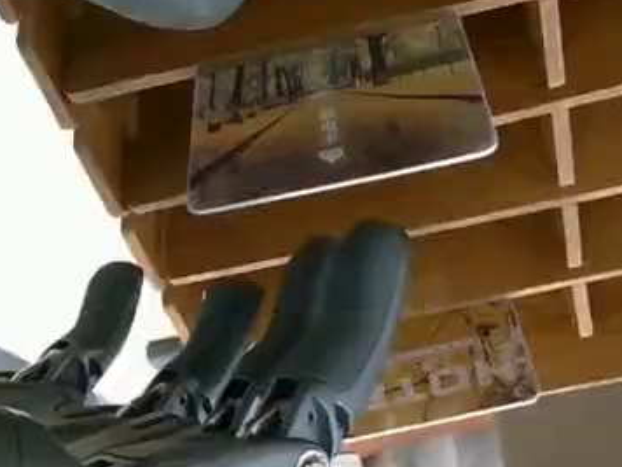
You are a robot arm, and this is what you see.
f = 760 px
Identify the one closer to the camera: the spot at pixel (437, 217) or the card near (338, 109).
card near (338, 109)
The spot at pixel (168, 282) or the spot at pixel (360, 154), farther from camera?
spot at pixel (168, 282)
I'd like the distance from the camera to the spot at pixel (131, 56). (in cm) Number only.
16.2
Distance of the spot at pixel (411, 14) from the lens? (in cm) Number only.
14.9
Find the depth of the spot at pixel (605, 355). (in cm) Number only.
20.6
From where this photo was taken, how far away is the spot at pixel (455, 373)? (in cm) Number only.
18.0
